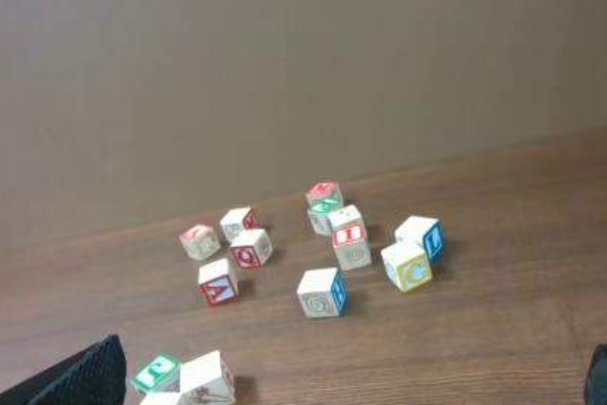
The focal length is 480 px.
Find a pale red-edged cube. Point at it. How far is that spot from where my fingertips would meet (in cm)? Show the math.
Where the fingertips would meet: at (354, 367), depth: about 9.5 cm
Pale red-edged cube: at (250, 246), depth: about 50.0 cm
Ahead = object depth - fingertip depth = 50.0 - 9.5 = 40.5 cm
Right of the fingertips: about -11.0 cm
Down from the fingertips: about 2.3 cm
Total distance = sqrt(ahead^2 + right^2 + down^2) = sqrt(40.5^2 + (-11.0)^2 + 2.3^2) = 42.0 cm
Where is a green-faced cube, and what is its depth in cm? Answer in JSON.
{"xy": [158, 377], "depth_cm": 34.8}
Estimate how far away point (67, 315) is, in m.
0.53
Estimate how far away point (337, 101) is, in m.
0.60
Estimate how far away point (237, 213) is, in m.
0.57
